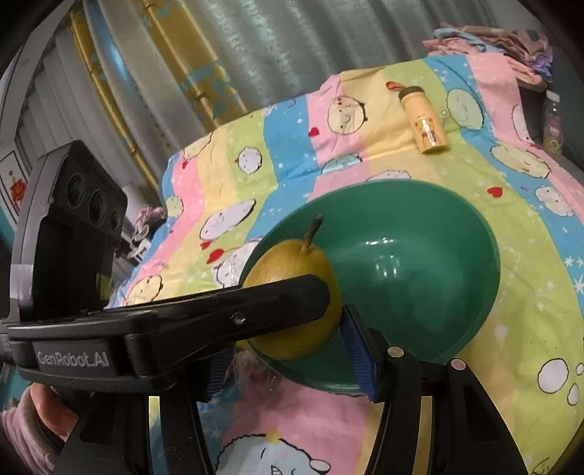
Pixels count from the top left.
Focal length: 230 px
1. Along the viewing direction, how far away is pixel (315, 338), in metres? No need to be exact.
about 0.10 m
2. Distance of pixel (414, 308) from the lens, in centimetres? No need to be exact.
about 18 cm
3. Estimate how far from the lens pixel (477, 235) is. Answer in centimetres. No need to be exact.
about 12 cm
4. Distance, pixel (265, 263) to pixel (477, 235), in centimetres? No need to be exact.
about 15 cm
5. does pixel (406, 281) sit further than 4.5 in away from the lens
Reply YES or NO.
YES
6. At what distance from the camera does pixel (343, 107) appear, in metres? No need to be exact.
about 0.42 m
